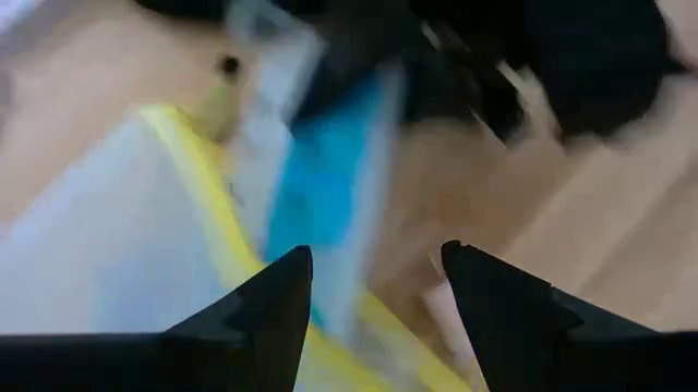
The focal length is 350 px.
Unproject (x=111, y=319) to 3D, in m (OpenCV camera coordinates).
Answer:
(-0.142, 0.071, 0.206)

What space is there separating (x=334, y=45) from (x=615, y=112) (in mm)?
115

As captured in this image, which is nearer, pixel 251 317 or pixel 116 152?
pixel 251 317

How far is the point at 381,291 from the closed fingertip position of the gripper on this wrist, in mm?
115

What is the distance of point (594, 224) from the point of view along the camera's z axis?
9.26 inches

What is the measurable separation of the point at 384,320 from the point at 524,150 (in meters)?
0.151

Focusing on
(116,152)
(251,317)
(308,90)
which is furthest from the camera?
(116,152)

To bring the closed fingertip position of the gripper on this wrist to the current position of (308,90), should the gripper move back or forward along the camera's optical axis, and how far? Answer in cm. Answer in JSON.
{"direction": "forward", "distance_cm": 6.2}

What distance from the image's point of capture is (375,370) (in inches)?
8.12

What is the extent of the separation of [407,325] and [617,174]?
182 mm

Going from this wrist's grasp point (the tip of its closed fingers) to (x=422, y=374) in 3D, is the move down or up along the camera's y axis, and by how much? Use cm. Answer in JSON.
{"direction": "down", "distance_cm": 8.4}

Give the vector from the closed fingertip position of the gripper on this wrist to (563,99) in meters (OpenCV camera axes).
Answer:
(0.066, -0.055, 0.017)

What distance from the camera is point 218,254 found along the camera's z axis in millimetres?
214

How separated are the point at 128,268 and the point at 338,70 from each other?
173 millimetres

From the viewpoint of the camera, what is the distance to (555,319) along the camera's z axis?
6.1 centimetres

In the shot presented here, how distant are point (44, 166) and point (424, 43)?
24.5 cm

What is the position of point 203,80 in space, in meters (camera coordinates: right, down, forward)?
(-0.104, -0.083, 0.245)

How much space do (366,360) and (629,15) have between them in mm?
200

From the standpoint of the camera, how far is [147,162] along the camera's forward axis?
0.227 meters

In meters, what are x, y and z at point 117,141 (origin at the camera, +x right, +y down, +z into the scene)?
(-0.154, -0.038, 0.230)

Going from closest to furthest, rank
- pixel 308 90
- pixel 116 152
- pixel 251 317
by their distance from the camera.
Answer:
1. pixel 251 317
2. pixel 308 90
3. pixel 116 152

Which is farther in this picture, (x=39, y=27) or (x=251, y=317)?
(x=39, y=27)

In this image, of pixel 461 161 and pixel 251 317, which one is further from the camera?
pixel 461 161

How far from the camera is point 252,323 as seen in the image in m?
0.061

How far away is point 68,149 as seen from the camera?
0.747 feet

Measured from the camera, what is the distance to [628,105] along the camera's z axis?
0.393 feet

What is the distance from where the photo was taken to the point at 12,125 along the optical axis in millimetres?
229
